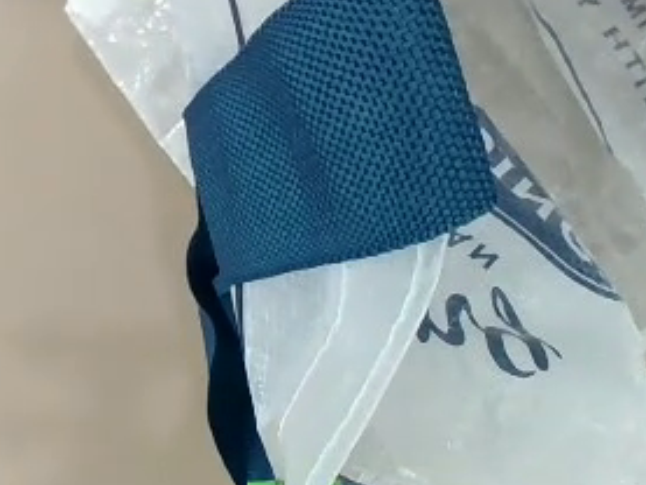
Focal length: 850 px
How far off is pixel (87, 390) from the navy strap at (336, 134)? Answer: 251 mm
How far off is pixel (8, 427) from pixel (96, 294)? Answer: 68 mm
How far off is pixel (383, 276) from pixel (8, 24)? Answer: 284 mm
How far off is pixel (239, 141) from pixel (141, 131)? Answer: 223 mm
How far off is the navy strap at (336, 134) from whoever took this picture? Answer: 113 mm
